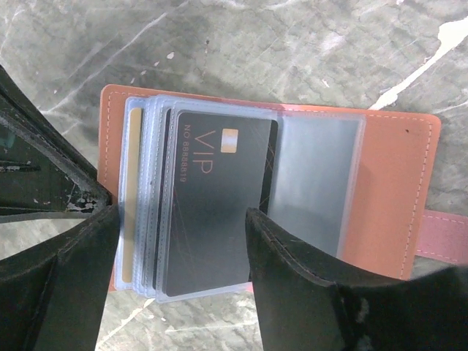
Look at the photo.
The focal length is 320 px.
Prompt: Were this image turned on its side counterclockwise, would the tan leather wallet be shown below or above the dark credit card at pixel (225, 149)?
1: below
2: above
Response: 2

Prompt: Reading the image from left to right, which do you come to first, the dark credit card at pixel (225, 149) or the tan leather wallet?
1: the dark credit card
2: the tan leather wallet
Response: 1

